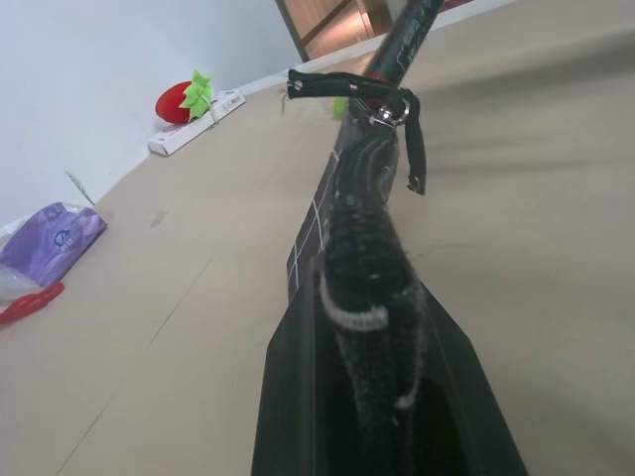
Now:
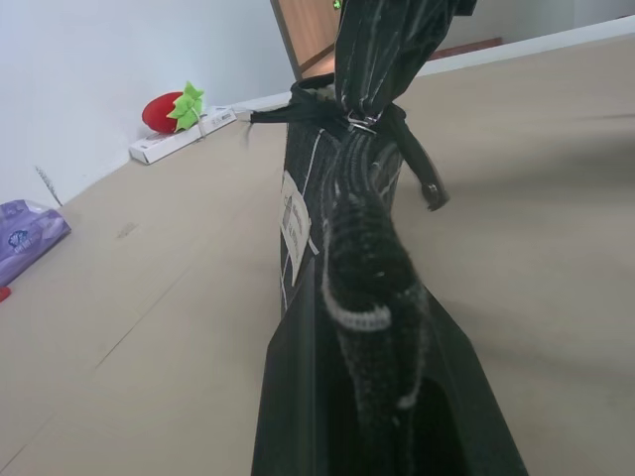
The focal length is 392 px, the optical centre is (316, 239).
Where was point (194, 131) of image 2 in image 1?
[207, 118]
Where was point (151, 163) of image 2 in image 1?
[170, 154]
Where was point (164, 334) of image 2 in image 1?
[204, 307]
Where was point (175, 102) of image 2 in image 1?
[185, 92]
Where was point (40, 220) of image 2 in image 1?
[78, 219]
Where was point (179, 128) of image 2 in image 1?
[192, 117]
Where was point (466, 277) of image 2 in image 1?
[474, 225]
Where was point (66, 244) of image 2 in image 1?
[105, 239]
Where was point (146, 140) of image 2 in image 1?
[162, 132]
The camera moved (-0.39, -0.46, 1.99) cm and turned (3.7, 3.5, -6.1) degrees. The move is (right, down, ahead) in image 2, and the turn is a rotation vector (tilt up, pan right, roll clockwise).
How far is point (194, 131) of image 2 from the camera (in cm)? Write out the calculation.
Same point in image 1: (207, 118)
Lens distortion: small
Corrected for the turn = (207, 118) rotated by (-3.7, -3.5, 6.1) degrees = (195, 131)
Disparity in x = 195 − 194 = 1 px, too small to triangulate
Depth by eye ≈ 66.9 cm
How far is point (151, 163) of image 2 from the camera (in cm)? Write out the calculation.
Same point in image 1: (170, 154)
Lens distortion: small
Corrected for the turn = (170, 154) rotated by (-3.7, -3.5, 6.1) degrees = (153, 162)
Disparity in x = 153 − 151 = 2 px, too small to triangulate
Depth by eye ≈ 63.9 cm
